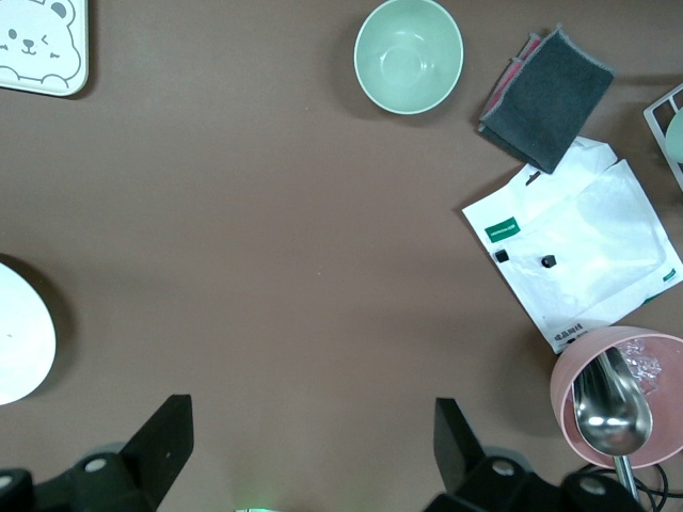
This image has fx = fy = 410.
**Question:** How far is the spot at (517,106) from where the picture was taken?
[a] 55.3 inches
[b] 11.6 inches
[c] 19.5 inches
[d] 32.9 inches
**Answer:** [c] 19.5 inches

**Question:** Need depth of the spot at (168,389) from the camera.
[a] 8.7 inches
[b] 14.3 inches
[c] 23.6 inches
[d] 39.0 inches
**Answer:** [c] 23.6 inches

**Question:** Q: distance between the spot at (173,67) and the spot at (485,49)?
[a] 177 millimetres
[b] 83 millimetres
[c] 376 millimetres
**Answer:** [c] 376 millimetres

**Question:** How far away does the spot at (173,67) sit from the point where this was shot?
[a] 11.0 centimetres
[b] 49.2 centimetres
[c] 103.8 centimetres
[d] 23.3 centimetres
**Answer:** [b] 49.2 centimetres

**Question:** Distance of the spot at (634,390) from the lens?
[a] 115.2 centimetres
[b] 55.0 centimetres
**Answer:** [b] 55.0 centimetres

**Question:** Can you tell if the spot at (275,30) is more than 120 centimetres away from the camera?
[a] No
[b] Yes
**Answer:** [a] No

